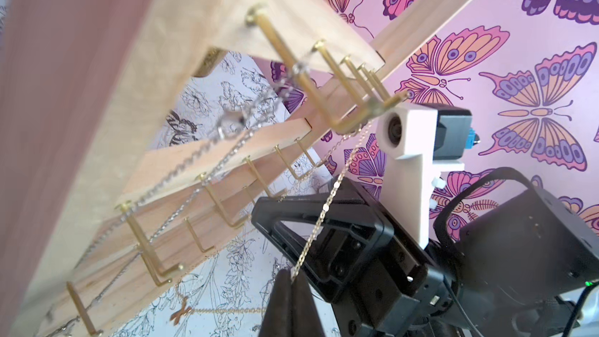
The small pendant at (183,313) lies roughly eight inches from the fingertips.
